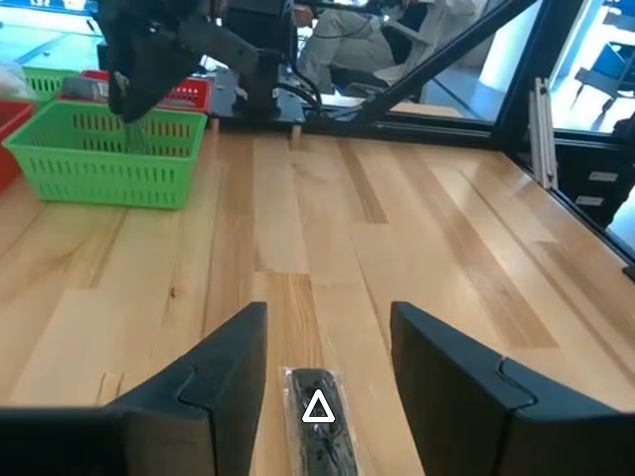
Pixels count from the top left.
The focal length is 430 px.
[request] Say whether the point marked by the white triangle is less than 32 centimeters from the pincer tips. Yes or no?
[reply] Yes.
